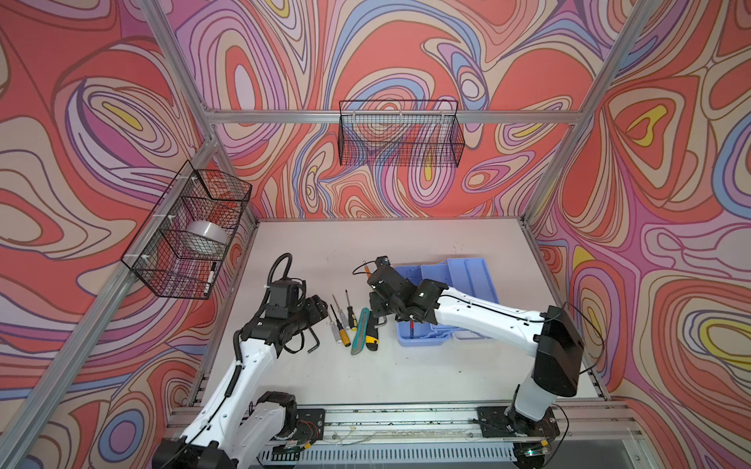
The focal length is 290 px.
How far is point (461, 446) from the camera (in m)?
0.721
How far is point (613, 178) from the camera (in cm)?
81.2
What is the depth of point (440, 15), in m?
0.759
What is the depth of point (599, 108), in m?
0.878
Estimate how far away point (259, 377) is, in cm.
51.2
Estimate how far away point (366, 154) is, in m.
1.048
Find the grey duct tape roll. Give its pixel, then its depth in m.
(211, 230), 0.752 m
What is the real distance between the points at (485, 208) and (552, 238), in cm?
28.8
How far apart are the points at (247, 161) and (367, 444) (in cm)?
99.1
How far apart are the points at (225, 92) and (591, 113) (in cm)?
114.2
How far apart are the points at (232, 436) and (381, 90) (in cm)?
93.2
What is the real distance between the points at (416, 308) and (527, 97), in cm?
80.0
